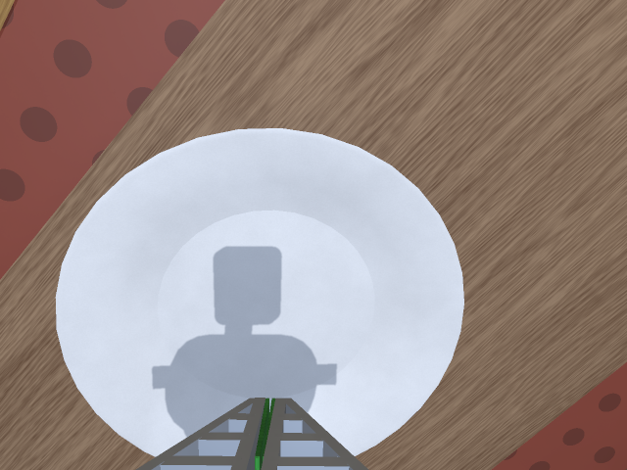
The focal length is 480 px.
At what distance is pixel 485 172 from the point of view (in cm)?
28.0

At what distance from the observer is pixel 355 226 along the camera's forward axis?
276mm

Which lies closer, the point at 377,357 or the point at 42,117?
the point at 42,117

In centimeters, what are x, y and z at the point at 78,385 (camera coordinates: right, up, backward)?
(-13.6, -8.7, -27.5)

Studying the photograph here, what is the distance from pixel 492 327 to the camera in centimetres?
32.3

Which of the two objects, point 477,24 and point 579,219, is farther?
point 579,219

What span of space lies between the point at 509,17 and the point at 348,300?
0.596 feet

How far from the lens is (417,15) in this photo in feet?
0.799

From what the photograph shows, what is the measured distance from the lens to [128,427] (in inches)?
11.51

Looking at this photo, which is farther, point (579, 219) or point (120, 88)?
point (579, 219)

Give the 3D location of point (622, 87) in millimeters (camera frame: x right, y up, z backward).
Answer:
(176, 84, -270)

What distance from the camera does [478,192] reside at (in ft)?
0.933

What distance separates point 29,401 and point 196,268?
14.5 cm

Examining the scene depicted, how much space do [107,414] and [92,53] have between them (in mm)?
205

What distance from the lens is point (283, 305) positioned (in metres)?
0.294

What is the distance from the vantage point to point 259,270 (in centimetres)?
28.3

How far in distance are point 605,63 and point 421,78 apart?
0.105m
